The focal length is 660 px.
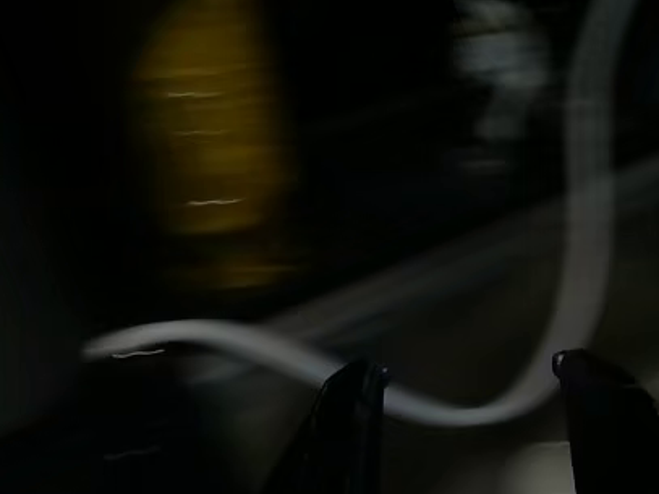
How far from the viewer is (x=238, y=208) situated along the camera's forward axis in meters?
0.382

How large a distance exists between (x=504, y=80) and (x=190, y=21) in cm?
21.4

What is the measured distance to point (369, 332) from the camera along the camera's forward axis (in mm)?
372

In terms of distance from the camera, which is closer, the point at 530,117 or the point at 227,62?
the point at 227,62

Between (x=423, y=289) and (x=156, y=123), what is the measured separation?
171mm

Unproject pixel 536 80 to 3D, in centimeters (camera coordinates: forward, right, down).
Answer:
(44.2, 14.2, -11.4)

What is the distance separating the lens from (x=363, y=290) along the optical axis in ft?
1.224

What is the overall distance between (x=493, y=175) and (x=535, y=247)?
0.056 m

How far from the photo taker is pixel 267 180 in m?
0.393

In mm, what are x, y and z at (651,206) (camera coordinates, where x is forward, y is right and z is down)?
(445, 229, -29)

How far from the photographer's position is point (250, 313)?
35.9 cm

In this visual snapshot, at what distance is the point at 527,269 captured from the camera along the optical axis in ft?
1.352

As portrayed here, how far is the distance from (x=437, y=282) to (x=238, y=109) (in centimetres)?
15.0

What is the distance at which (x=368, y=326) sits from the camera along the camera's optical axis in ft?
1.219

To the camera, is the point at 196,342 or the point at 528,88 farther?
the point at 528,88

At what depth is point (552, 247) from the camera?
0.418 metres

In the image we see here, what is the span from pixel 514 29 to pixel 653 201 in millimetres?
155

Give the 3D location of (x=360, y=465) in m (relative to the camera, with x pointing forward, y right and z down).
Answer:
(0.076, 0.004, 0.026)

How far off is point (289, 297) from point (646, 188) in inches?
10.31

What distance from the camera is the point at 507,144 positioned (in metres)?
0.446
